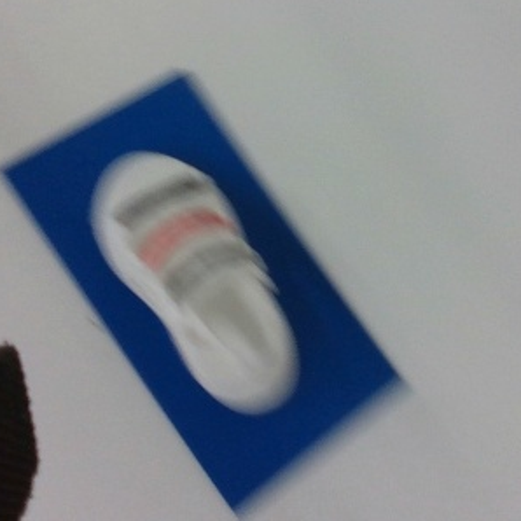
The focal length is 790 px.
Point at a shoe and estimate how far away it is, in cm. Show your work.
Position in the image: (177, 250)
Endpoints: (156, 313), (247, 245)
Apparent size = √((247 - 156)² + (313 - 245)²) = 114 px
Physical size ≈ 5.0 cm
Depth = focal length · physical size / apparent size = 790 · 5.0 / 114 = 34.6 cm
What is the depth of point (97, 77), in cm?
40.3
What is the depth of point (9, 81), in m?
0.393
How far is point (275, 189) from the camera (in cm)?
41.2
